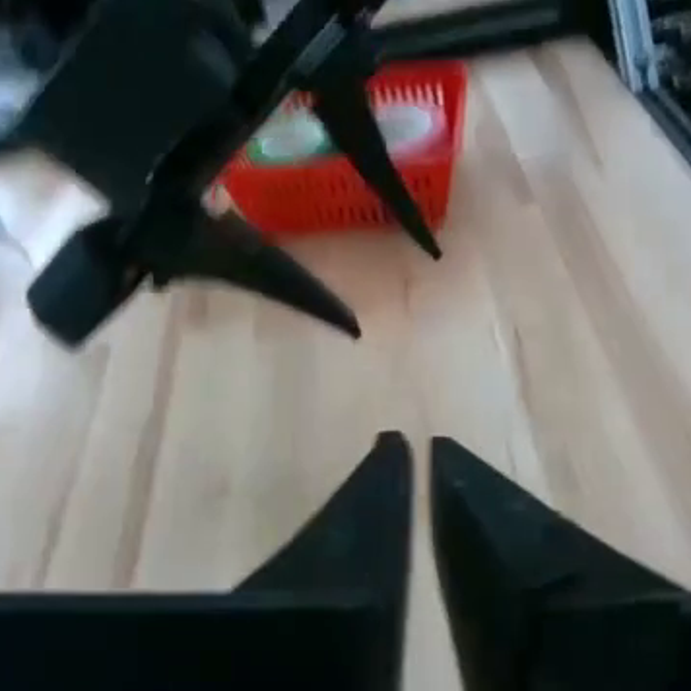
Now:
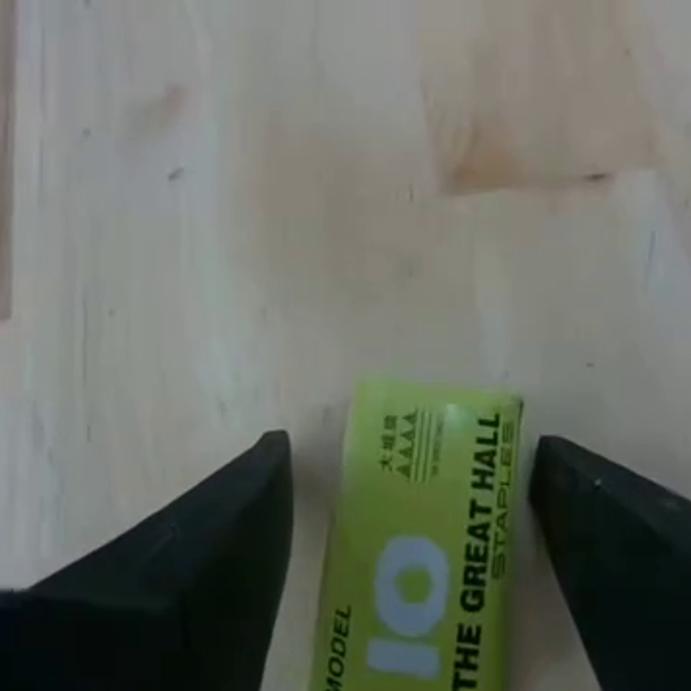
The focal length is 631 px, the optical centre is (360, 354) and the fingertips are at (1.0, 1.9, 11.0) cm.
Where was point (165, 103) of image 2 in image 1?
[219, 494]
